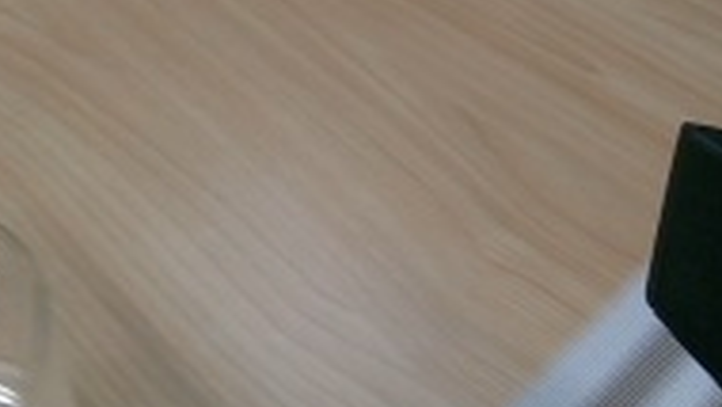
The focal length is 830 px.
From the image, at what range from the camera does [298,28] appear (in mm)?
350

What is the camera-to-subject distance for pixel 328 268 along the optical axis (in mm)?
280

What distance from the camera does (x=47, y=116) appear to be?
0.307m

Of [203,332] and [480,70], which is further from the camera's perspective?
[480,70]

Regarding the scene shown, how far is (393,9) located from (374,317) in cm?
15.2

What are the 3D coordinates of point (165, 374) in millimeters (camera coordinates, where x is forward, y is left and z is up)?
(251, 60, -52)

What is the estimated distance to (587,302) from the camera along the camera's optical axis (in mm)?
282

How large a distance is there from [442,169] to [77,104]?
0.142 meters

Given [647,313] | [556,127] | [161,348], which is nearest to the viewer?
[161,348]

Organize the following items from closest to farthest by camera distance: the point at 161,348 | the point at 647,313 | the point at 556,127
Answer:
the point at 161,348 < the point at 647,313 < the point at 556,127

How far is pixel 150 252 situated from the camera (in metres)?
0.275

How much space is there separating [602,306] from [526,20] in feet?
0.452

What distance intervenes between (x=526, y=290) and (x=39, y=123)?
0.187m

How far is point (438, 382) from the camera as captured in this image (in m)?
0.260

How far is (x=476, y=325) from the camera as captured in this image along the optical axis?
10.74 inches

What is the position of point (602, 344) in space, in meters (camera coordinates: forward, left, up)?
(0.273, -0.072, -0.042)

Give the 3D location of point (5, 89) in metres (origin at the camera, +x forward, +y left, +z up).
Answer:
(0.314, 0.143, 0.045)

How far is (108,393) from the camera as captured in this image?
0.245 meters

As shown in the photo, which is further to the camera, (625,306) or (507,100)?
(507,100)

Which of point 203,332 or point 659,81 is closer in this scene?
point 203,332

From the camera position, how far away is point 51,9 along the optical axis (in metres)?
0.344

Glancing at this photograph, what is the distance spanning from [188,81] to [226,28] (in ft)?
0.118

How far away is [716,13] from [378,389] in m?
0.236
